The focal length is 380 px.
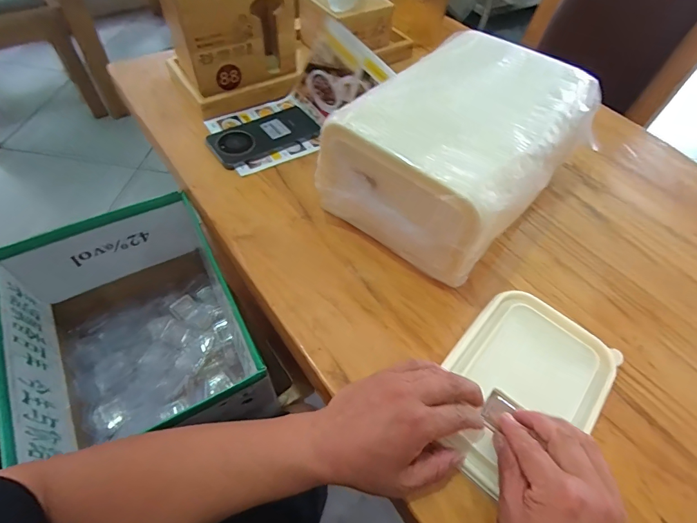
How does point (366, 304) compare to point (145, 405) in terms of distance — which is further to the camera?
point (145, 405)

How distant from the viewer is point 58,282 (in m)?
0.549

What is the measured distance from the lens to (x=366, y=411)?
0.983 feet

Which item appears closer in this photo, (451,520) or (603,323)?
(451,520)

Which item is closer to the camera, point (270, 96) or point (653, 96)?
point (270, 96)

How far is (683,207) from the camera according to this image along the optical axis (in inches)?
21.86

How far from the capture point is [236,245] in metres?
0.453

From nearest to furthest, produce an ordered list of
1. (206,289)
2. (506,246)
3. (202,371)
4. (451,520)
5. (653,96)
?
(451,520), (506,246), (202,371), (206,289), (653,96)

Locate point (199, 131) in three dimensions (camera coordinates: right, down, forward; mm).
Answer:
(-231, -202, 589)

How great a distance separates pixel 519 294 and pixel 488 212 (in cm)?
12.9

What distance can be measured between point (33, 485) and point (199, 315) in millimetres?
414

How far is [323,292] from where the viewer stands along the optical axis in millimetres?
430

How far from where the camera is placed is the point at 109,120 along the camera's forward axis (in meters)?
1.703

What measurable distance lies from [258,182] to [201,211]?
8.5 centimetres

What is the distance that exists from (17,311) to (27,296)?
52 millimetres

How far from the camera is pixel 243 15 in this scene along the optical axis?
53.3 centimetres

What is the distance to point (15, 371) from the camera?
0.418 metres

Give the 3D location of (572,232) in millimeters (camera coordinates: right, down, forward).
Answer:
(300, -39, 511)

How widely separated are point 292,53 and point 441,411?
58.3 centimetres

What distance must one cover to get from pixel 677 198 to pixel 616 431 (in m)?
0.403

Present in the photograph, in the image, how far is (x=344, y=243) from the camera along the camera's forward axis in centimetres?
46.4

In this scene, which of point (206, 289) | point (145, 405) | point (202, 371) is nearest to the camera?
point (145, 405)

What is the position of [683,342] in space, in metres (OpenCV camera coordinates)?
(0.369, 0.090, 0.420)
